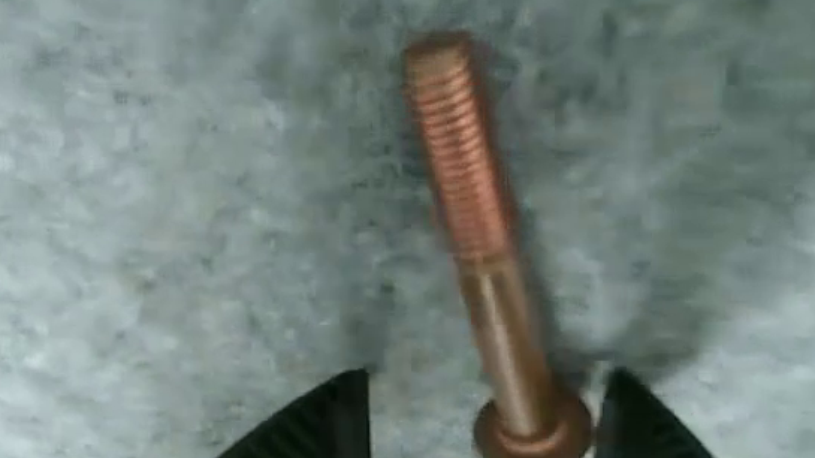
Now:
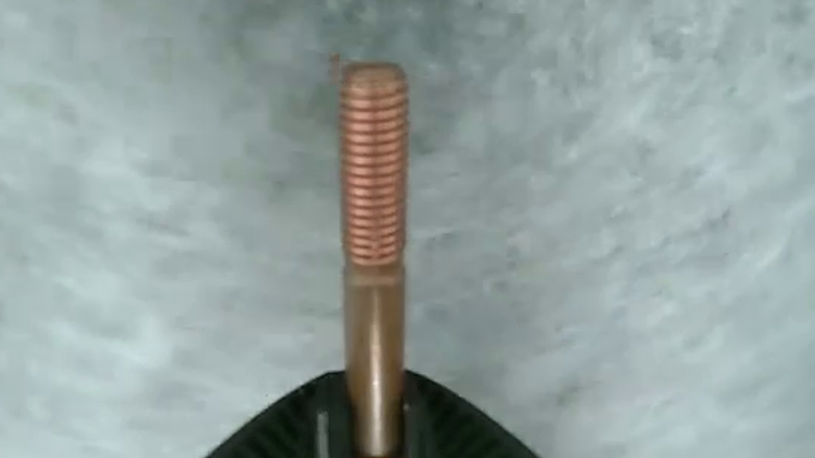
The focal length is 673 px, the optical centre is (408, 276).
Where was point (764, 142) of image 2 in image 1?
[799, 283]
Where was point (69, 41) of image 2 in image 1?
out of view
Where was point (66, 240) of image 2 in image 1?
out of view
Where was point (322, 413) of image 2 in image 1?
on the gripper
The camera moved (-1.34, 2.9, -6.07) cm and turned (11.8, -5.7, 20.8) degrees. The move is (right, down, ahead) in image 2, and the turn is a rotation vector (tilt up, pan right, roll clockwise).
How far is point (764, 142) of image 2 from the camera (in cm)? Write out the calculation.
Match in image 1: (799, 283)
Lens distortion: small
With the camera's turn undone = (799, 283) rotated by (-11.8, 5.7, -20.8) degrees = (894, 262)
Disparity in x = 894 − 764 = 130 px
Pixels from centre = 894 − 408 = 486 px
Depth = (focal length × move right − pixels from centre × move ahead) / disparity = (673 × (-1.34) − 486 × (-6.07)) / 130 = (-901.82 − (-2950.02)) / 130 = 2048.2 / 130 = 15.8 cm
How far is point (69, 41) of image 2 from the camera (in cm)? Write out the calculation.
Match in image 1: out of view, so can't triangulate
Depth by eye ≈ 14.2 cm
